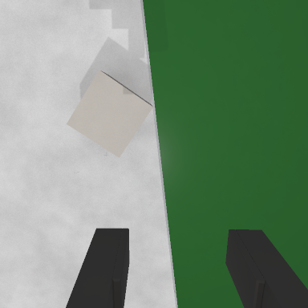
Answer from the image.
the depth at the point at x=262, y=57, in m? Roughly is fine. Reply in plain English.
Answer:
The point at x=262, y=57 is at a depth of 1.10 m.
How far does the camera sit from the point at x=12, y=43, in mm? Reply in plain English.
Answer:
The camera sees the point at x=12, y=43 at a depth of 192 mm.
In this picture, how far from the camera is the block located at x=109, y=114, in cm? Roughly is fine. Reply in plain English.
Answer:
From the lens, the block located at x=109, y=114 is about 17 cm away.
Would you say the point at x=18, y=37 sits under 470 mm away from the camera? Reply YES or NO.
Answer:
YES
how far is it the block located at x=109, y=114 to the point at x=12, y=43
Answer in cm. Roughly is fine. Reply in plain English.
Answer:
In the real scene, the block located at x=109, y=114 and the point at x=12, y=43 are separated by 10 cm, point to point.
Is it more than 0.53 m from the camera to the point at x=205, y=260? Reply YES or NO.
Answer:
YES
